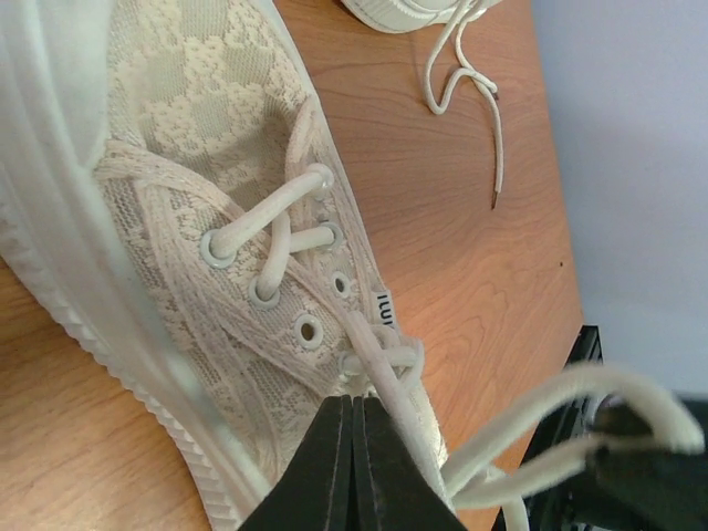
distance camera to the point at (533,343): 43.1cm.
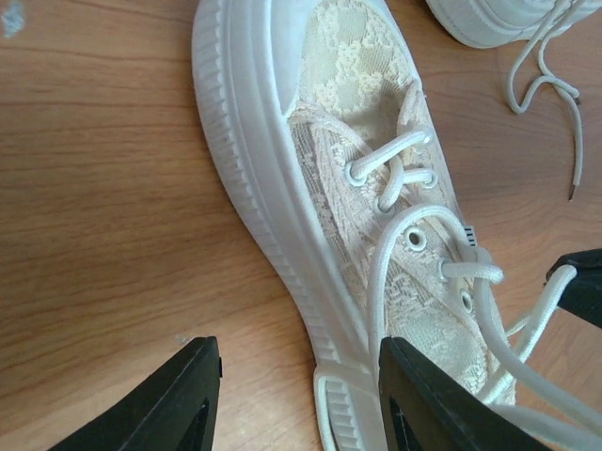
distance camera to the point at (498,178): 27.7cm.
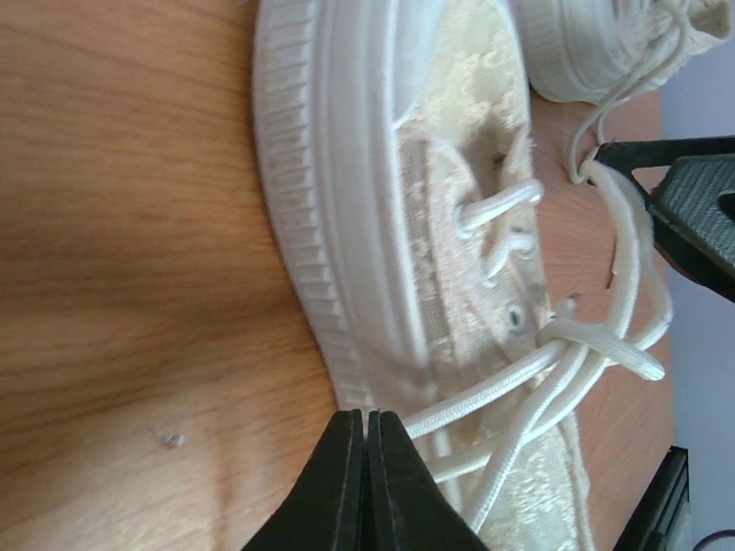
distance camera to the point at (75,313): 9.4cm.
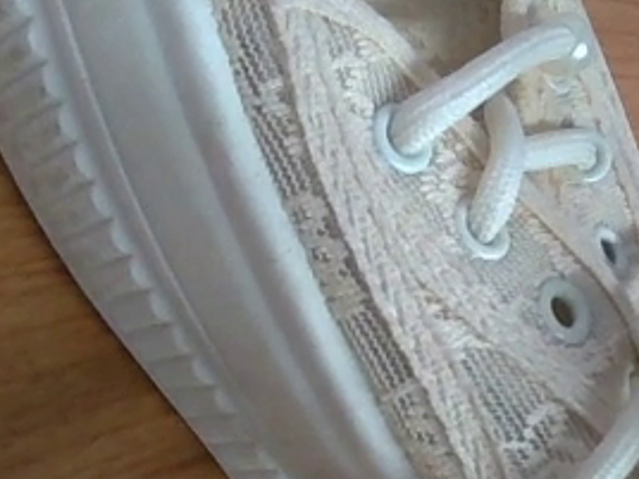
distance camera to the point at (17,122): 12.6cm.
